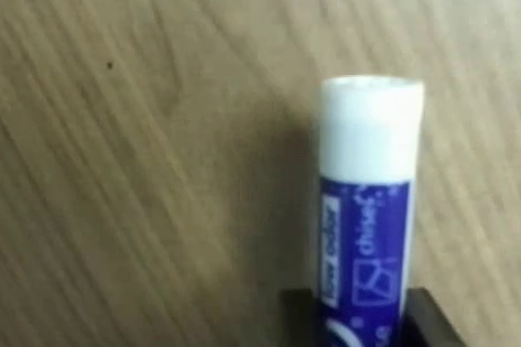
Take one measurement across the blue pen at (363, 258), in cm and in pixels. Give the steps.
Real size ≈ 1.7 cm
Edge pixels: (319, 254), (408, 262)
Size in pixels = √((408 - 319)² + (262 - 254)²) = 89 px
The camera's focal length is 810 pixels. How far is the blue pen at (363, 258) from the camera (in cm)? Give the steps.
Depth = focal length · real size / size in pixels = 810 · 1.7 / 89 = 15.5 cm
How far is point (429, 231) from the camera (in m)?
0.188
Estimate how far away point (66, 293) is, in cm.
19.4
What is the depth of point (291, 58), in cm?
17.6
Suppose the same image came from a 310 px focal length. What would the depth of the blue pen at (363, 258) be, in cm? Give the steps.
Depth = focal length · real size / size in pixels = 310 · 1.7 / 89 = 5.9 cm
